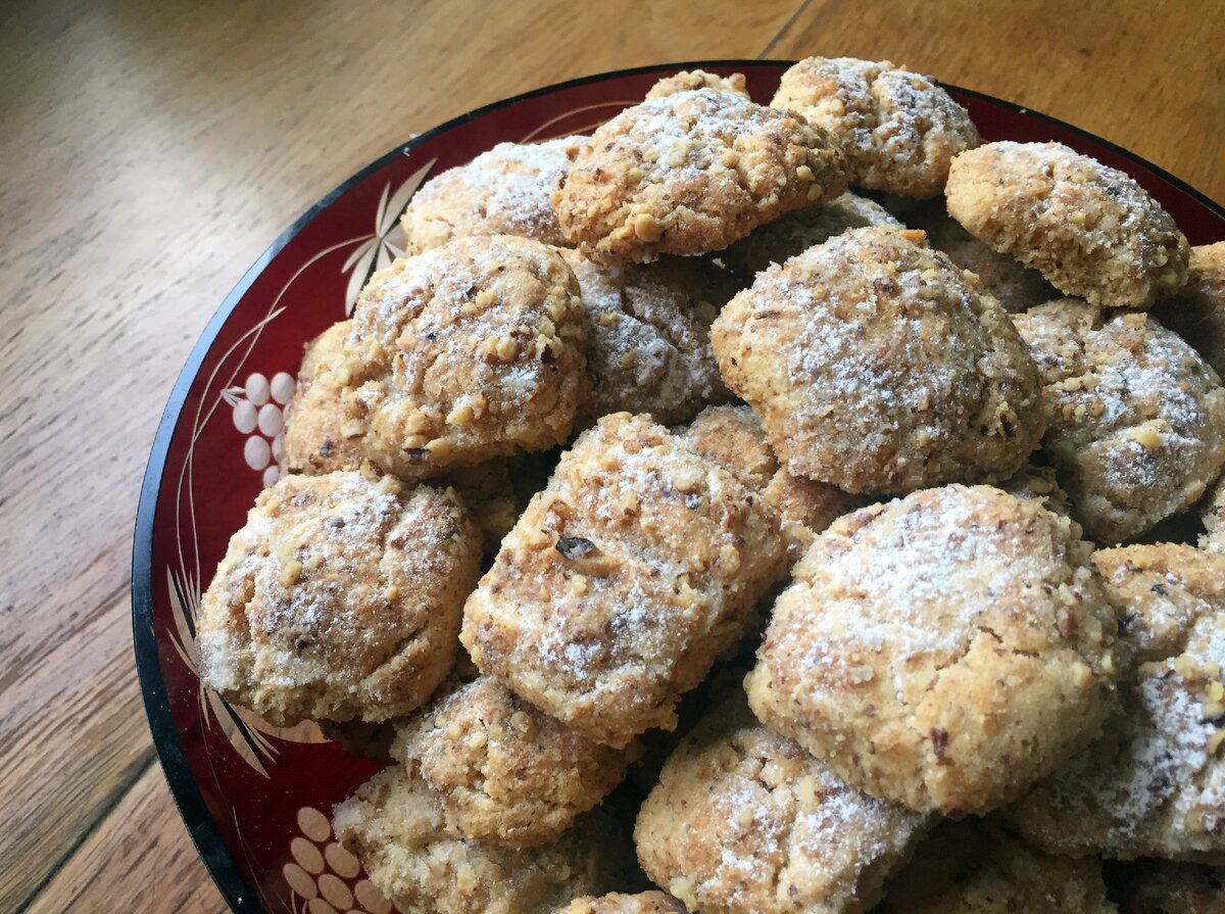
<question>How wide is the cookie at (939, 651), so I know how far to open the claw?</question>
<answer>about 52 millimetres</answer>
